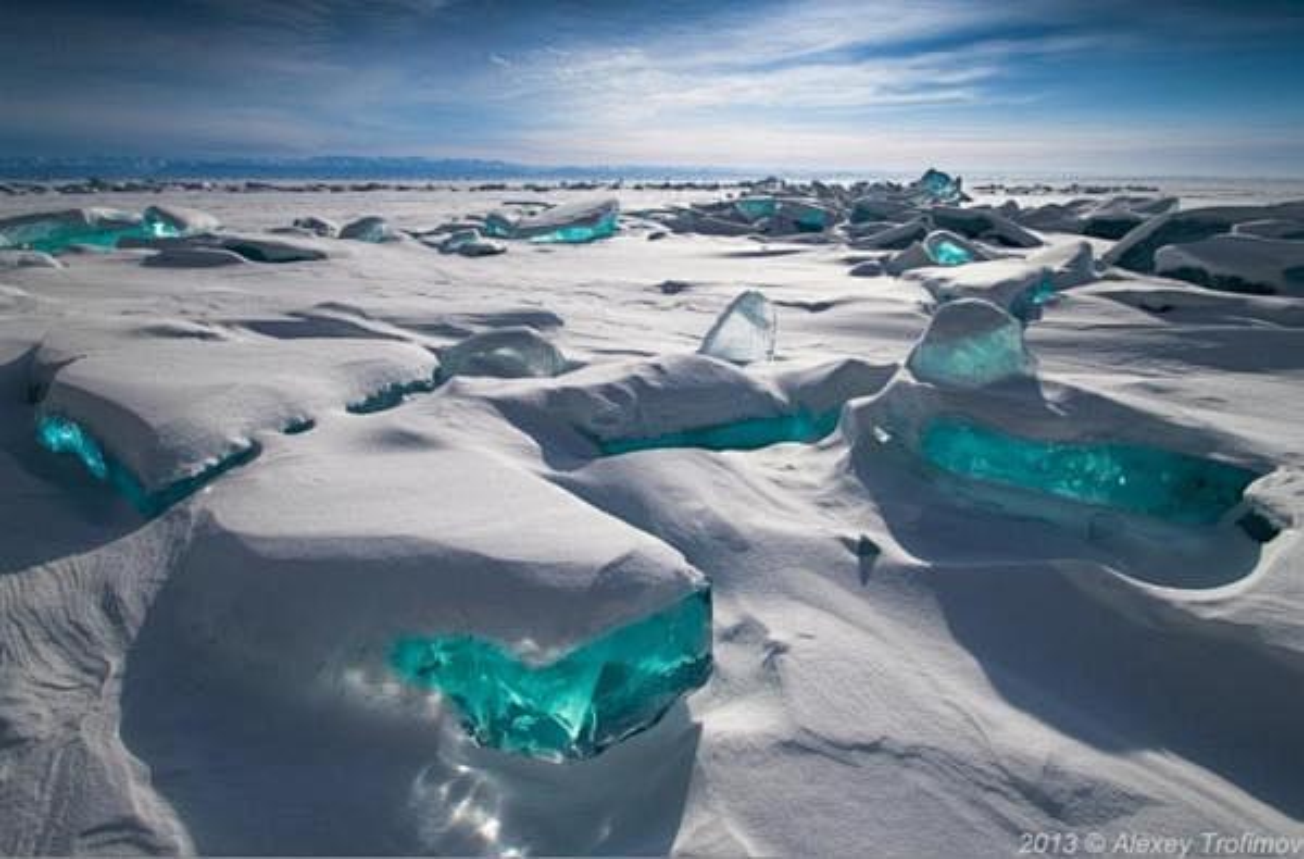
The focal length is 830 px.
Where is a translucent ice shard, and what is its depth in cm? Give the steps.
Location: (1089, 470)
Edges: (920, 440), (1237, 496)
Apparent span = √((1237 - 920)² + (496 - 440)²) = 322 px
Real span ≈ 94.7 cm
Depth = focal length × real span / apparent span = 830 × 94.7 / 322 = 244.1 cm
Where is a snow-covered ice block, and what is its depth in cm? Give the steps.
Location: (446, 592)
Edges: (198, 536), (707, 649)
Apparent span = √((707 - 198)² + (649 - 536)²) = 521 px
Real span ≈ 100.4 cm
Depth = focal length × real span / apparent span = 830 × 100.4 / 521 = 159.9 cm
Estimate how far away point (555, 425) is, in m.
2.62
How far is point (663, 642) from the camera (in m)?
1.58
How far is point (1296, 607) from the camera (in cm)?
173.1
